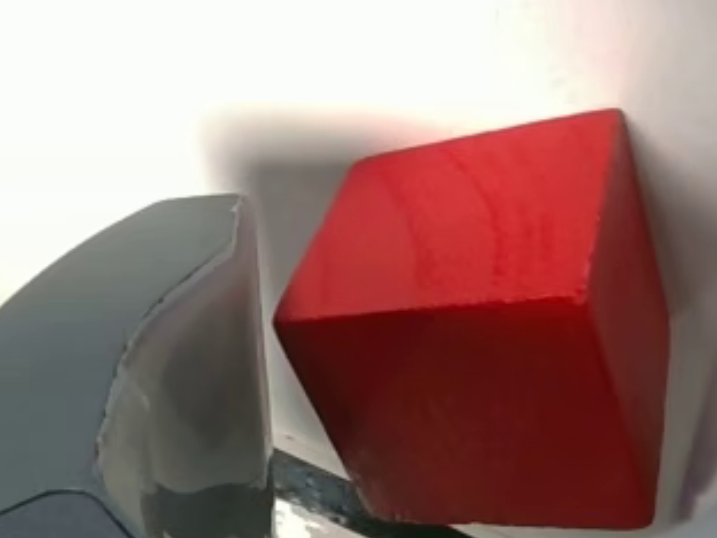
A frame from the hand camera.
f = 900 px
I want to know how far the point at <603, 401> is from the camera.
1. 2.1 inches
2. 4.1 inches
2
Along the viewing direction, how far away is the red cube at <492, 320>?
1. 4.0 inches
2. 8.2 inches
1
Report the depth value at the point at <566, 194>.
1. 4.4 inches
2. 2.5 inches
3. 1.5 inches
4. 0.8 inches
1
Of the point at <633, 359> and the point at <143, 102>, which lies nearer to the camera?
1. the point at <143, 102>
2. the point at <633, 359>
2
Quick one: depth of the point at <440, 83>?
1. 5.2 inches
2. 2.7 inches
1
depth from camera for the point at <428, 362>
1. 44.7 inches
2. 20.4 inches
3. 9.3 inches
4. 4.2 inches
4
Estimate the real-world distance between the point at <603, 401> and the point at <348, 256>.
1. 0.1 inches
2. 0.3 inches
3. 0.7 inches
4. 1.4 inches
4
